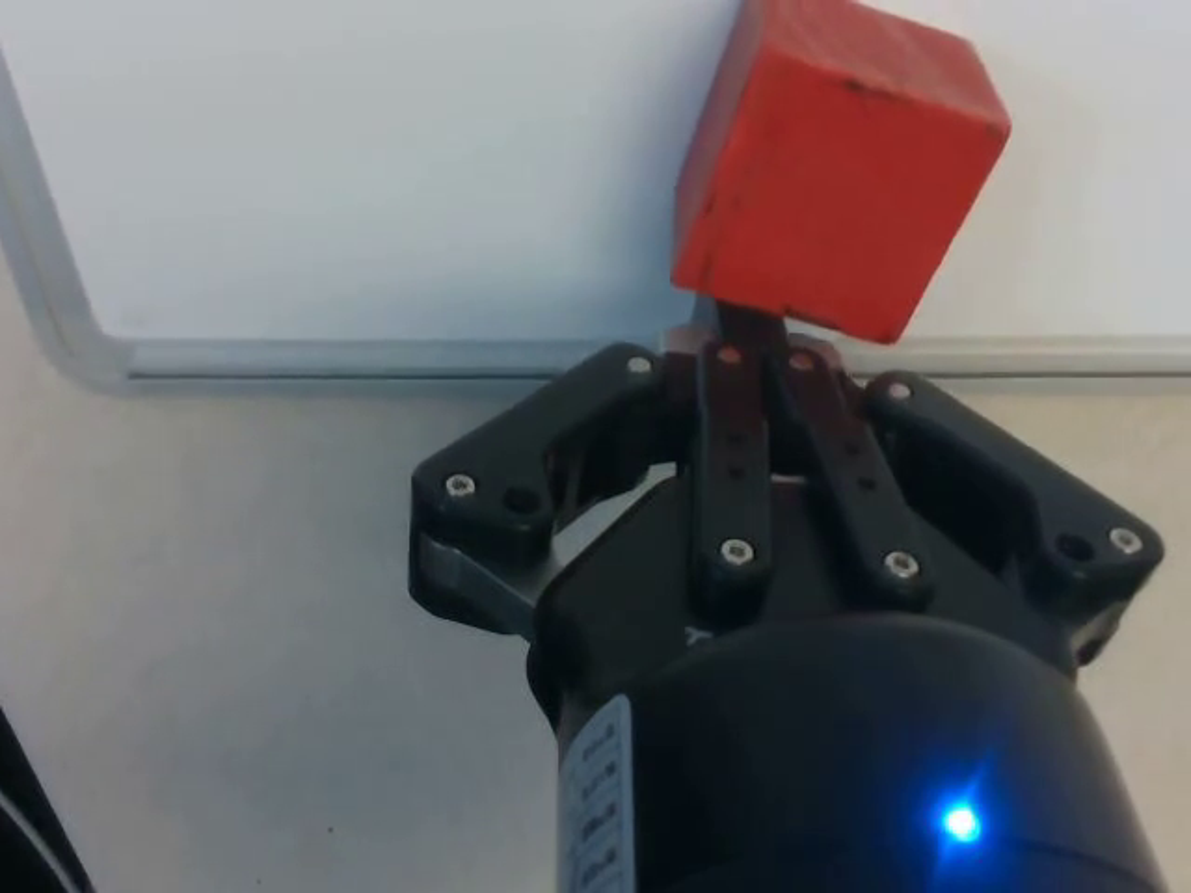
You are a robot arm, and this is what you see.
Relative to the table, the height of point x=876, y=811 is 0.197 m.
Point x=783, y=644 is 0.176 m above the table.
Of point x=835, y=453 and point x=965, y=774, point x=965, y=774 is higher.
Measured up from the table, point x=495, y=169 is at 0.000 m.
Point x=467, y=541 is 0.143 m above the table.
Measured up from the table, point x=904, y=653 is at 0.177 m.
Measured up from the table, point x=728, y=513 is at 0.147 m.
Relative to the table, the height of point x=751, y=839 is 0.200 m.
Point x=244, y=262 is 0.000 m above the table.
